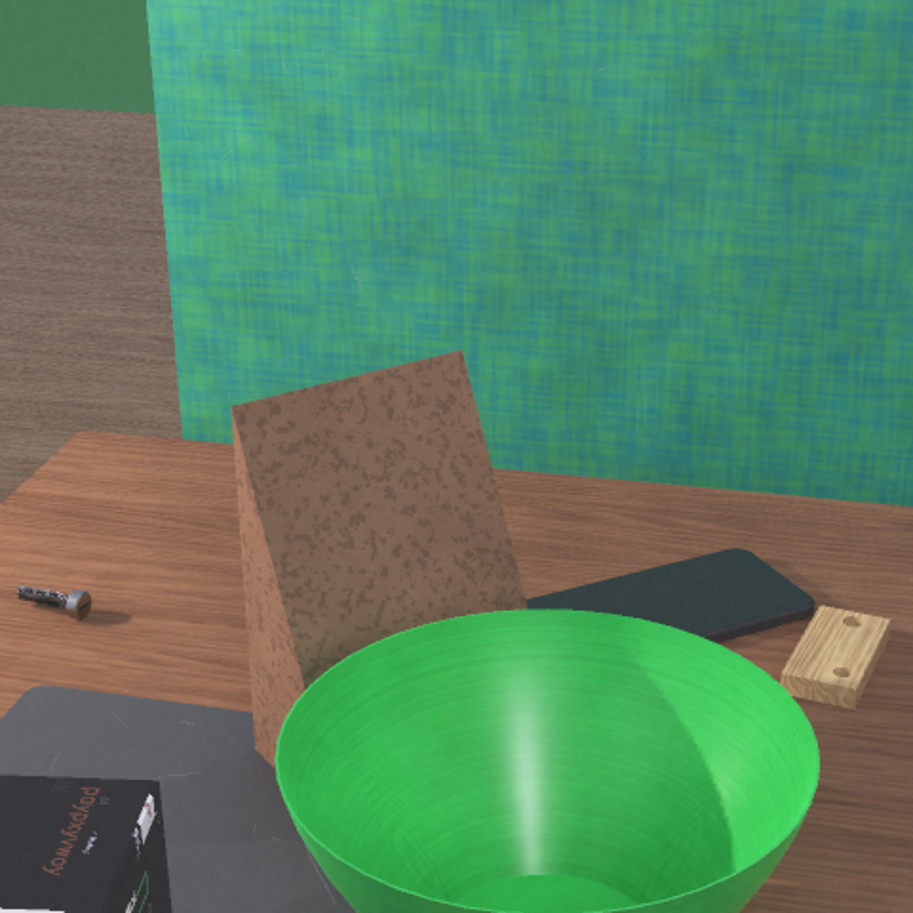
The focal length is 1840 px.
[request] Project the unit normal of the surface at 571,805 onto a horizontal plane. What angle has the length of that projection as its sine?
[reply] About 56°.
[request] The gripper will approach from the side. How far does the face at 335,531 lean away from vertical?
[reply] About 26°.
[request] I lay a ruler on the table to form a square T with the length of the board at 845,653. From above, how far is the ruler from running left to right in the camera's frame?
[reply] About 25°.
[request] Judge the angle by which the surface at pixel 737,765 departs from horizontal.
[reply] About 62°.
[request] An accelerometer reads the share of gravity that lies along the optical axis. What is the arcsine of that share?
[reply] About 25°.
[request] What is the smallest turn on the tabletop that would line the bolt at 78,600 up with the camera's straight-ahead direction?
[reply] About 66°.
